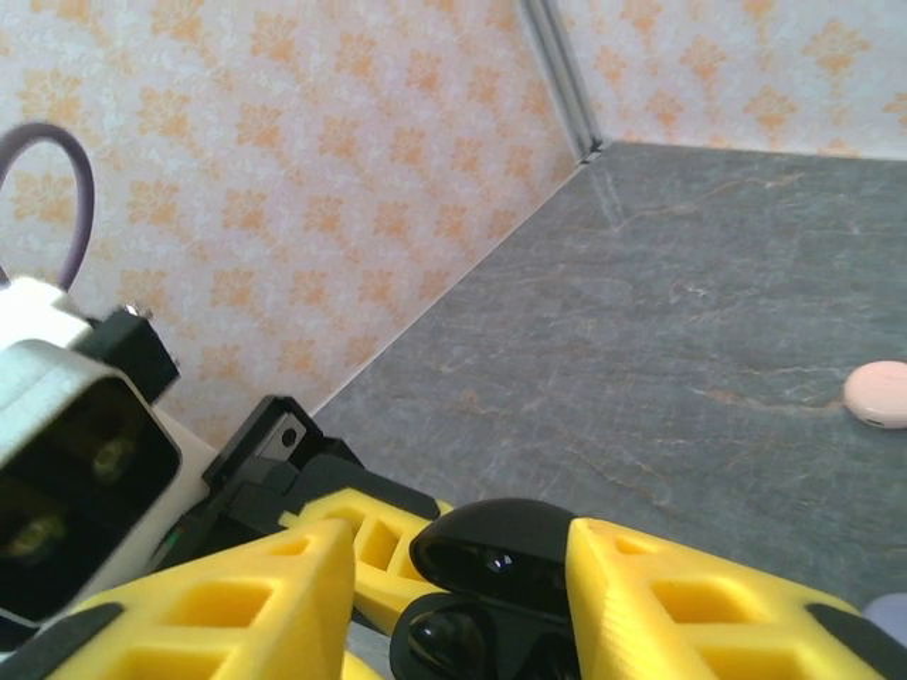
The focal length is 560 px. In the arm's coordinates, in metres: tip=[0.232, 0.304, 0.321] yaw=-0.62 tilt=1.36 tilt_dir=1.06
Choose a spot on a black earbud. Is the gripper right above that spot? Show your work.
Black earbud: pixel (451, 641)
Spot straight below the gripper: (504, 588)
Error right in the image ≈ -0.013 m
Error up in the image ≈ -0.006 m
Image right, in the arm's axes = (cos(yaw), sin(yaw)) = (cos(-0.62), sin(-0.62)) = (0.814, -0.581)
Image up, in the arm's axes = (-sin(yaw), cos(yaw)) = (0.581, 0.814)
Move = error right × image right + error up × image up = -0.013 × (0.814, -0.581) + (-0.006) × (0.581, 0.814) = (-0.014, 0.003) m
New position = tip + move = (0.232, 0.304) + (-0.014, 0.003) = (0.218, 0.307) m
Length of the move = √((-0.014)² + 0.003²) = 0.014 m
Lined up (within 0.02 m)? 0.014 < 0.02, so yes
